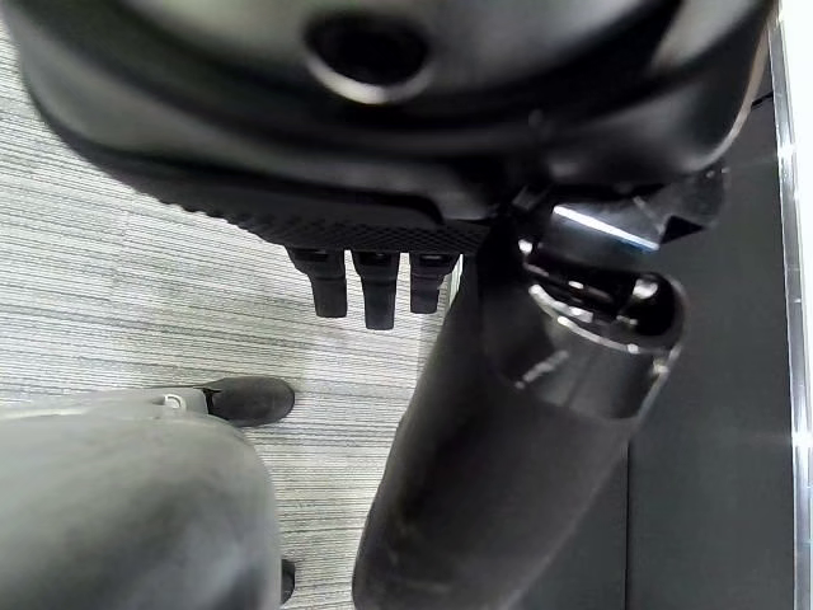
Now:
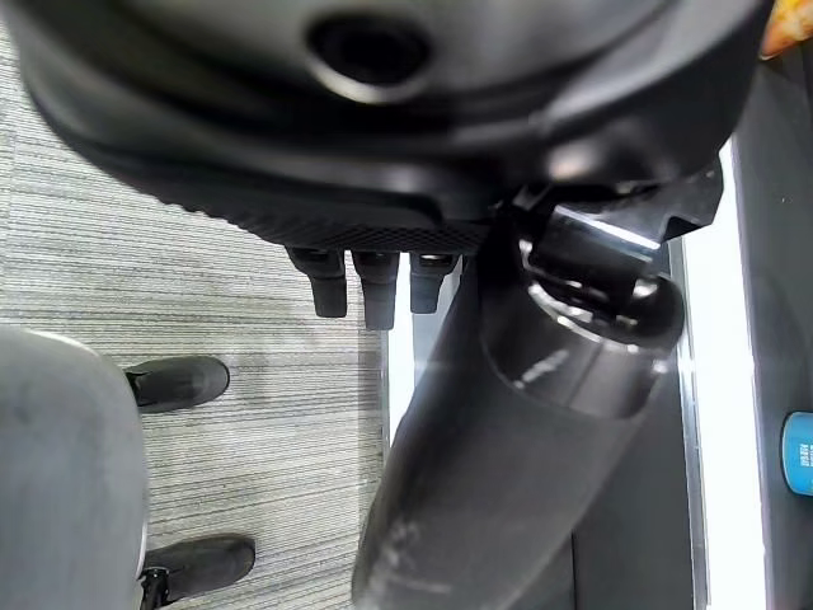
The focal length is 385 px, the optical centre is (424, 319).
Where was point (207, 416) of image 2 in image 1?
[269, 436]
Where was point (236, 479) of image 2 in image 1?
[288, 503]
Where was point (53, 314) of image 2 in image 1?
[149, 326]
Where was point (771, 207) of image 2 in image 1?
out of view
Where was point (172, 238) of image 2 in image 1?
[260, 265]
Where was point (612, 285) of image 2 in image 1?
on the gripper
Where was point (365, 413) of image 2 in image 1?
hidden
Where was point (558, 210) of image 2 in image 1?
on the gripper
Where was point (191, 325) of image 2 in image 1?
[266, 348]
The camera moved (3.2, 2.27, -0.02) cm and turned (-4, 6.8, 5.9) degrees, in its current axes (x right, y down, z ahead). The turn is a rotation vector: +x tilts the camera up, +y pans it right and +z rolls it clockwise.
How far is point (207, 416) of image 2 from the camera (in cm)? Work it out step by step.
Same point in image 1: (269, 436)
Lens distortion: small
Corrected for the turn = (269, 436) rotated by (4, -6.8, -5.9) degrees = (229, 431)
Shift in x = 229 − 207 = 22 px
Pixels from centre = 229 − 424 = -195 px
Depth = (focal length × move right − pixels from centre × move ahead) / shift = (385 × 3.2 − (-195) × (-0.02)) / 22 = (1232 − 3.9) / 22 = 1228.1 / 22 = 55.8 cm
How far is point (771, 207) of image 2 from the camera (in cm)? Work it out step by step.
Same point in image 1: out of view, so can't triangulate
Estimated depth ≈ 28.0 cm
